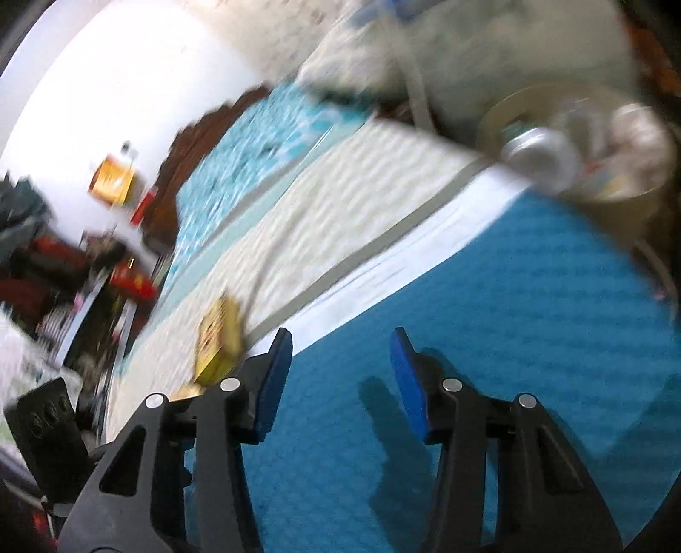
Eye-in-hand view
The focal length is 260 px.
Let me check the distance from the surface at <494, 221> to the surface at <120, 351>. Round it. 191 centimetres
Tell me the distance between the surface at <283, 70> and the surface at <231, 67>. Round it. 56 centimetres
closest to cam between the surface at <547, 310> and the surface at <494, 221>? the surface at <547, 310>
Between the surface at <411, 268> and the surface at <547, 310>, what's the distance? Round it. 9 centimetres
the depth at the surface at <151, 391>? Round it. 37 centimetres
Give the depth of the surface at <231, 67> relative to the camera. Round it. 166 centimetres
From the camera's point of view, is the surface at <120, 351> or the surface at <283, 70> farther away? the surface at <283, 70>
depth from camera for the surface at <411, 268>
Round it. 17 centimetres
